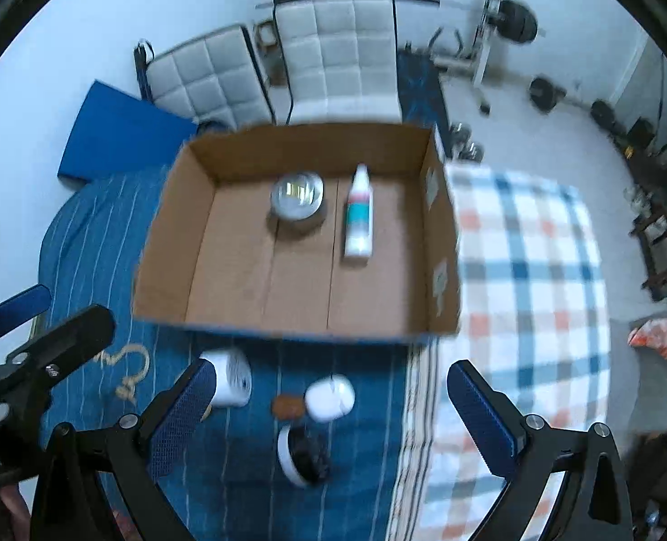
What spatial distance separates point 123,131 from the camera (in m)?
0.53

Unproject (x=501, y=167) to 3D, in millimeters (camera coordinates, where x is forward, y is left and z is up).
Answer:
(1186, -870, 543)

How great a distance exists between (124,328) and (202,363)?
375mm

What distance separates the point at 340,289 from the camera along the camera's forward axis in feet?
1.09

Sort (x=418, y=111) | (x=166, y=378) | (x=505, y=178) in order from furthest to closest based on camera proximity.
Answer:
(x=418, y=111), (x=505, y=178), (x=166, y=378)

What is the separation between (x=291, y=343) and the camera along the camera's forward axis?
1.034 feet

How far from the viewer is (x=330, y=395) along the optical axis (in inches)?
10.86

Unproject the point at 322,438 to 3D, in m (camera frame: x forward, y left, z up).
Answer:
(0.274, 0.012, -0.190)

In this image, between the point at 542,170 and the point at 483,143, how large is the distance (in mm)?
385

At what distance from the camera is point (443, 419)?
0.27 meters

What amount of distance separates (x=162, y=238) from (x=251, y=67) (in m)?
0.67

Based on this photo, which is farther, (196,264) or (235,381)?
(196,264)

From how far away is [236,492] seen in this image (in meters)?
0.25

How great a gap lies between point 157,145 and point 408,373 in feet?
2.80

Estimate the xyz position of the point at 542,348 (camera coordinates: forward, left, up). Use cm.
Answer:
(27.5, -27.0, -9.8)

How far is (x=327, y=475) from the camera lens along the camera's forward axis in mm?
253

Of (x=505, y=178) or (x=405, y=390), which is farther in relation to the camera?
(x=505, y=178)

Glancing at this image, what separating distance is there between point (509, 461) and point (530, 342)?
1.004 feet

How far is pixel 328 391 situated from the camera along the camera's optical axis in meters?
0.28

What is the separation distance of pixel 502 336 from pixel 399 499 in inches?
9.19

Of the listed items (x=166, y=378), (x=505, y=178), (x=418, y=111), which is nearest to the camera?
(x=166, y=378)

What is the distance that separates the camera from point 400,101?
1.18 m

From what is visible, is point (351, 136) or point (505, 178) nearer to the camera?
point (351, 136)
